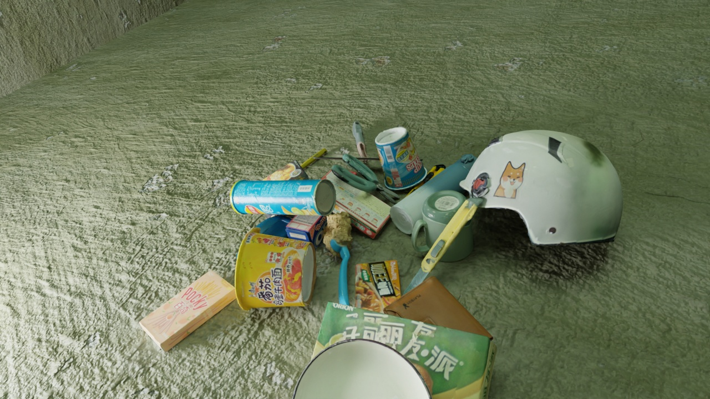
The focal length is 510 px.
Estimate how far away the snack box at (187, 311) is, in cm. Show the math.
Edges: (150, 338), (227, 281)
Real size across the view ≈ 17.0 cm
Size in the image = √((227 - 150)² + (338 - 281)²) = 96 px
Distance = focal length × real size / size in the image = 510 × 17.0 / 96 = 90.3 cm
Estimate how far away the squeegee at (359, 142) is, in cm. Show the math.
Edges: (311, 157), (378, 157)
Real size across the view ≈ 16.6 cm
Size in the image = 378 - 311 = 67 px
Distance = focal length × real size / size in the image = 510 × 16.6 / 67 = 126.4 cm
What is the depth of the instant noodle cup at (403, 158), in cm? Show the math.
Edges: (393, 127), (409, 188)
Real size across the view ≈ 13.4 cm
Size in the image = √((409 - 393)² + (188 - 127)²) = 63 px
Distance = focal length × real size / size in the image = 510 × 13.4 / 63 = 108.5 cm
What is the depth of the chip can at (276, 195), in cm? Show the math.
Edges: (230, 197), (336, 197)
Real size across the view ≈ 20.6 cm
Size in the image = 336 - 230 = 106 px
Distance = focal length × real size / size in the image = 510 × 20.6 / 106 = 99.1 cm
